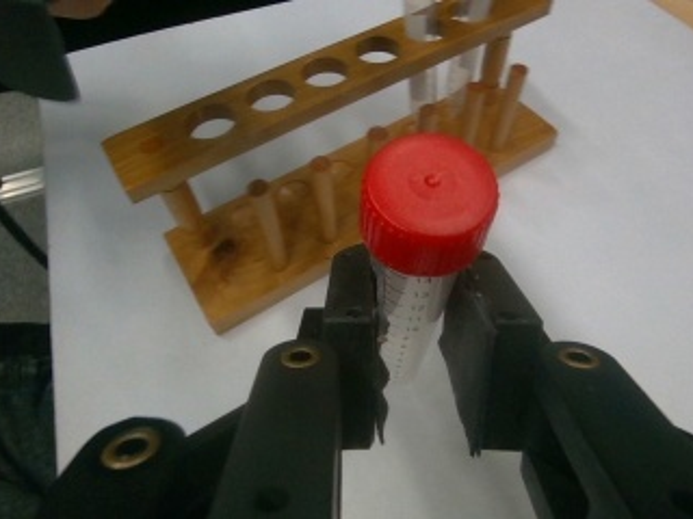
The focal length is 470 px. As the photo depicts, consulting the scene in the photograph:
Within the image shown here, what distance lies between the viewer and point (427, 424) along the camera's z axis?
212 mm

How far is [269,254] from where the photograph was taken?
0.778 feet

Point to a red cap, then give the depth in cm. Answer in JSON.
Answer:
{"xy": [427, 206], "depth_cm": 6.6}

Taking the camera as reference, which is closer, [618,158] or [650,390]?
[650,390]

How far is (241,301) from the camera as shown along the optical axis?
0.237m

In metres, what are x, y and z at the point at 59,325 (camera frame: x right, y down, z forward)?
(-0.151, 0.035, 0.253)

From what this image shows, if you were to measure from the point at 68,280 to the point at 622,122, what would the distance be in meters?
0.364

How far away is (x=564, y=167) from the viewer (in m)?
0.294

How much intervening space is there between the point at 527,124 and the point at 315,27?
0.206m

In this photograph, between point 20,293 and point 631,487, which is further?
point 20,293

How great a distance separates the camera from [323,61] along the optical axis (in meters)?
0.230

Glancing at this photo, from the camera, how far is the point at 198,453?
6.4 centimetres

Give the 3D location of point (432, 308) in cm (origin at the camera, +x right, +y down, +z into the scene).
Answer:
(1.6, 0.9, 8.9)

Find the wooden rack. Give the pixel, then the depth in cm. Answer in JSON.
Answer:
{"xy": [341, 141], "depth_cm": 31.7}

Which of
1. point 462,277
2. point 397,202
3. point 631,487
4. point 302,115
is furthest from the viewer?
point 302,115

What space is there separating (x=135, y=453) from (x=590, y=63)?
0.403m

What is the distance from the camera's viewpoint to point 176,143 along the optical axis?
0.202 meters

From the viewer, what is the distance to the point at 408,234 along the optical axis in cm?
6.6

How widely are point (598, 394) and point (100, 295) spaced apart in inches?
10.28
